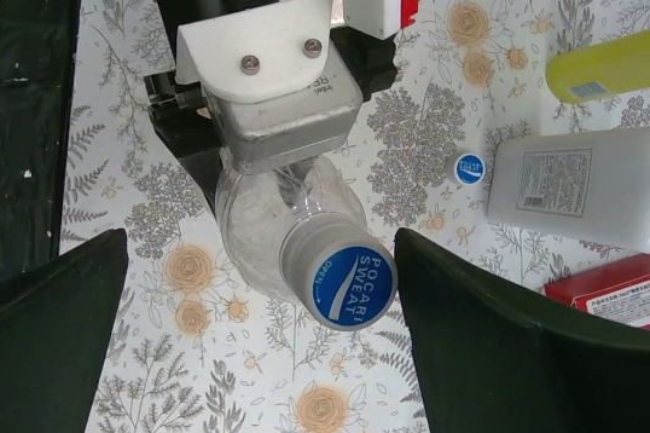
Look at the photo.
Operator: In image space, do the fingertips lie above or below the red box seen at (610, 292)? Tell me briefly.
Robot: The fingertips appear above the red box seen at (610, 292) in the image.
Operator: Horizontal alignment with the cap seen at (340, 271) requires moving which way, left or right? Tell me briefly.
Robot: right
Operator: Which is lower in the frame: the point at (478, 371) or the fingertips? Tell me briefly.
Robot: The point at (478, 371) is lower in the frame.
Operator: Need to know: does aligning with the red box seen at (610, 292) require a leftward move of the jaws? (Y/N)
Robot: N
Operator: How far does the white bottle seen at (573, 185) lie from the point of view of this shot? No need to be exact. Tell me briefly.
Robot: Depth: 13 inches.
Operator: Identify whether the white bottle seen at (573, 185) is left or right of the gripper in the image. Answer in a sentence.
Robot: It's right for the white bottle seen at (573, 185).
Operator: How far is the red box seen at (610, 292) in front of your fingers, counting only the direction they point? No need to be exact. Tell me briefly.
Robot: 4 inches more.
